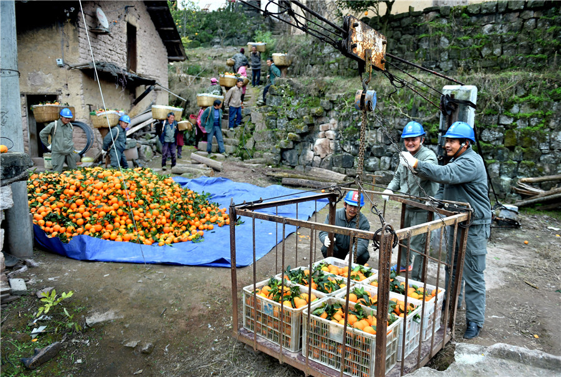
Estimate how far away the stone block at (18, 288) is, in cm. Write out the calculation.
Endpoints: (10, 286), (26, 286)
Physical size ≈ 18.6 cm
Size in pixels = 26 − 10 = 16 px
Focal length ≈ 370 px
Distance = focal length × physical size / size in pixels = 370 × 18.6 / 16 = 430.1 cm
